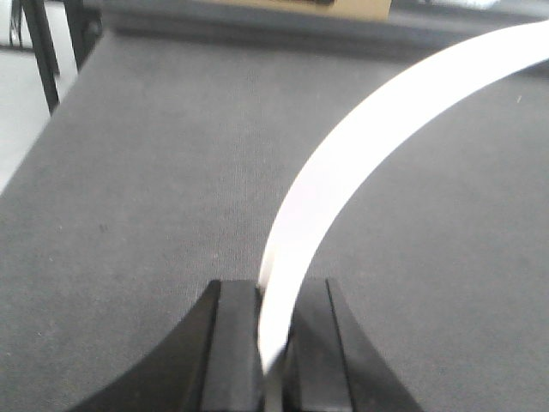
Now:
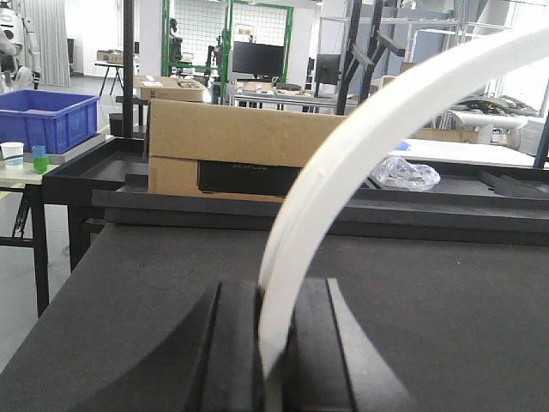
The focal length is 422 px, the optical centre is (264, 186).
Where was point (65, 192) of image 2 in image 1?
out of view
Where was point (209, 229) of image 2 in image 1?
[226, 46]
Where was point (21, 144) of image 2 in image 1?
out of view
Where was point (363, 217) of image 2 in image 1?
[413, 39]
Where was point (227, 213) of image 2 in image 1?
[248, 26]
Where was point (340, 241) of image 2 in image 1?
[381, 68]
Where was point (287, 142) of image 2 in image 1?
out of view
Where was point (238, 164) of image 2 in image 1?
out of view
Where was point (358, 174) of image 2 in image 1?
moved
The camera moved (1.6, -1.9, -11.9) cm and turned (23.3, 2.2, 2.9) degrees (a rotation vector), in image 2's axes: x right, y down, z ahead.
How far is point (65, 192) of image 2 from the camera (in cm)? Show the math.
Same point in image 1: out of view, so can't triangulate
Depth ≈ 130.3 cm
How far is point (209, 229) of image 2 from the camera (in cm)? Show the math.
Same point in image 1: (226, 46)
Lens distortion: small
With the camera's turn undone = (226, 46) rotated by (-23.3, -2.2, -2.9) degrees = (209, 225)
Disparity in y = 225 - 229 = -4 px, too small to triangulate
Depth ≈ 99.0 cm
